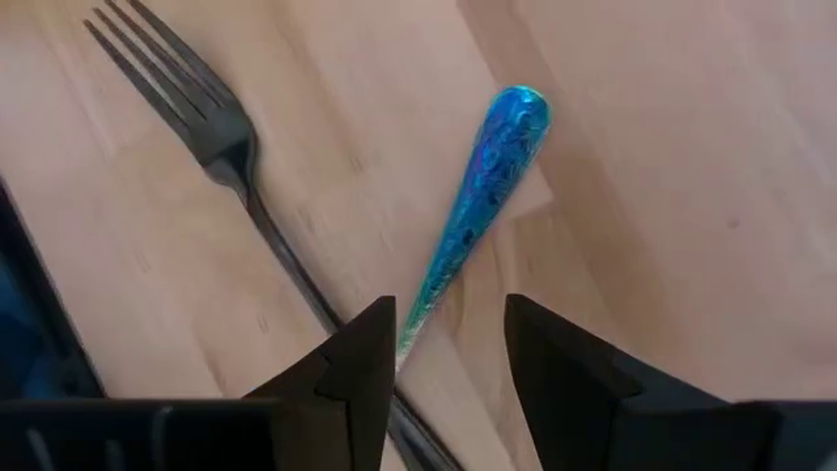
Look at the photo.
<question>If a pointer moved straight across the picture from left to right, would it pass the blue-handled fork at (474, 196) before the dark fork at (216, 124)?</question>
<answer>No.</answer>
<question>Scanning the image like a line of Arabic text, which would you come to first, the blue-handled fork at (474, 196) or the dark fork at (216, 124)?</question>
<answer>The blue-handled fork.</answer>
